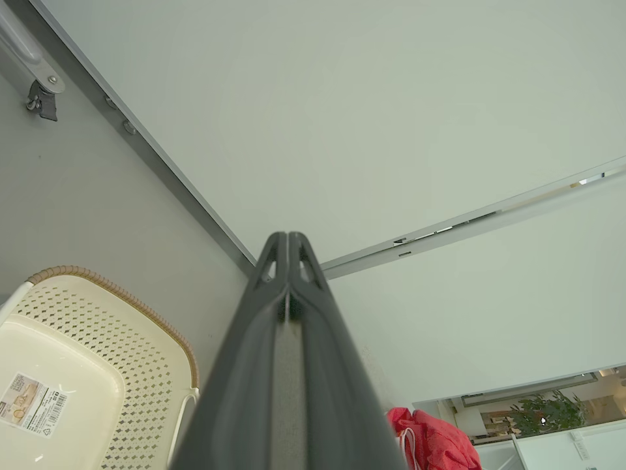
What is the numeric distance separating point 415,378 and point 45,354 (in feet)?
4.42

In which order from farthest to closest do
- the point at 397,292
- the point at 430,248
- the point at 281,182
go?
the point at 397,292 > the point at 430,248 > the point at 281,182

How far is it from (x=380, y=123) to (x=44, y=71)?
640 millimetres

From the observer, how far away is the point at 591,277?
100.3cm

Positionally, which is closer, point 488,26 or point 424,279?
point 488,26

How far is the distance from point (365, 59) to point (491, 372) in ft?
4.33

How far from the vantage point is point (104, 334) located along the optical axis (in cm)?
45.6

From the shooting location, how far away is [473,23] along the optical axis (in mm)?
571

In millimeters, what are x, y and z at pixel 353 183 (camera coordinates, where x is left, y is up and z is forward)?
(-97, 124, 785)

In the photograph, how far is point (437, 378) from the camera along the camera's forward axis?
1.41 meters

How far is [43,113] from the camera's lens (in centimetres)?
49.0

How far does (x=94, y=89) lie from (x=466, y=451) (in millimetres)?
1034

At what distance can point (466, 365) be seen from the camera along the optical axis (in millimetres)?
1332

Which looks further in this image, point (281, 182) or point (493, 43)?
point (281, 182)

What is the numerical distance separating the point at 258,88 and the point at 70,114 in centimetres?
39.3

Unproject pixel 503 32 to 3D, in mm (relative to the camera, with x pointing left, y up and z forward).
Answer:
(-338, 359, 581)

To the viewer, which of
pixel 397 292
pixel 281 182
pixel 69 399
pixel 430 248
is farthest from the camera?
pixel 397 292

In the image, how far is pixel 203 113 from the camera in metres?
0.66

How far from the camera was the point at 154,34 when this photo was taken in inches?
21.92

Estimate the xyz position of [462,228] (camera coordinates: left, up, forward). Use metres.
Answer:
(-0.391, 0.019, 0.890)

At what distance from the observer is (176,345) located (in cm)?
48.6

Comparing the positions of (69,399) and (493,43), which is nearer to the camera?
(69,399)

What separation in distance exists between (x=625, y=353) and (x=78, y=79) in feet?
6.52
